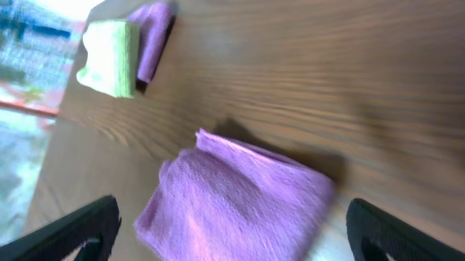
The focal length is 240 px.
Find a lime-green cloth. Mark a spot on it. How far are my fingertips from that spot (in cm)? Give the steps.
Where the fingertips would meet: at (229, 215), depth ≈ 9.5 cm
Lime-green cloth: at (110, 37), depth ≈ 35.3 cm
Forward = object depth - fingertip depth = 35.3 - 9.5 = 25.8 cm
Right of the fingertips ≈ -18.0 cm
Down from the fingertips ≈ -17.4 cm
Straight-line distance = √(forward² + right² + down²) = √(25.8² + (-18.0)² + (-17.4)²) = 35.9 cm
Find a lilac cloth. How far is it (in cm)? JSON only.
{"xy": [236, 209], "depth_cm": 17.5}
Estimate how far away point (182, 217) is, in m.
0.206
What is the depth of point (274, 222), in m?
0.156
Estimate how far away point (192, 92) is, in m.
0.304
